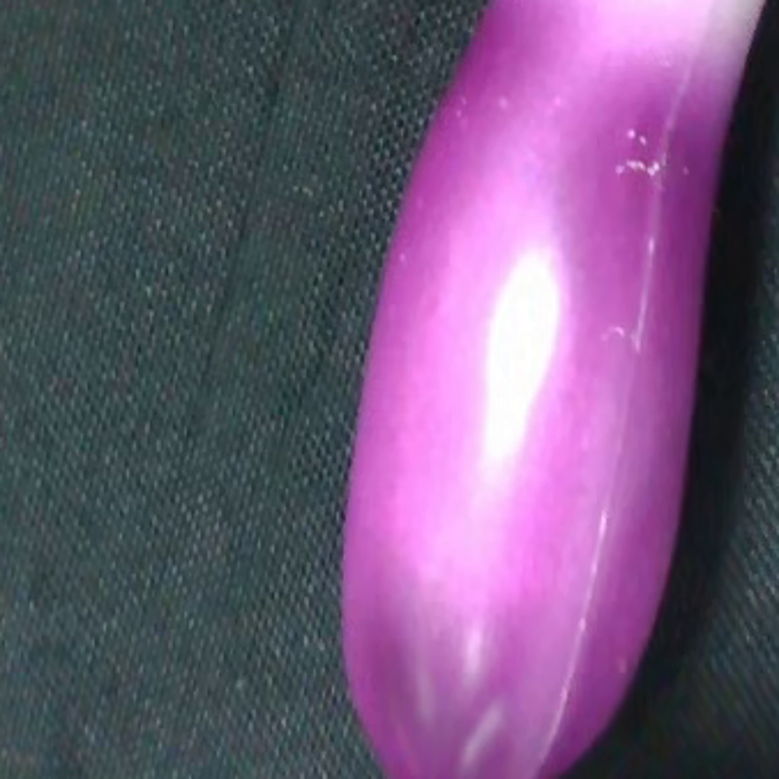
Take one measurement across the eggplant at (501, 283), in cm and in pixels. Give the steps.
Physical span: about 4.6 cm
Edges: (385, 257), (702, 330)
Span in pixels = sqrt((702 - 385)^2 + (330 - 257)^2) = 325 px
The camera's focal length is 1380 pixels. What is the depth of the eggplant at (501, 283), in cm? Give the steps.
Distance from the camera = focal length * physical span / span in pixels = 1380 * 4.6 / 325 = 19.5 cm
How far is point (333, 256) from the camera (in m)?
0.235
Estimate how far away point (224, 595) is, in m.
0.244
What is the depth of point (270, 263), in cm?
23.6
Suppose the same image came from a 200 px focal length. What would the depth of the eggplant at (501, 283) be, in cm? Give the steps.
Distance from the camera = focal length * physical span / span in pixels = 200 * 4.6 / 325 = 2.8 cm
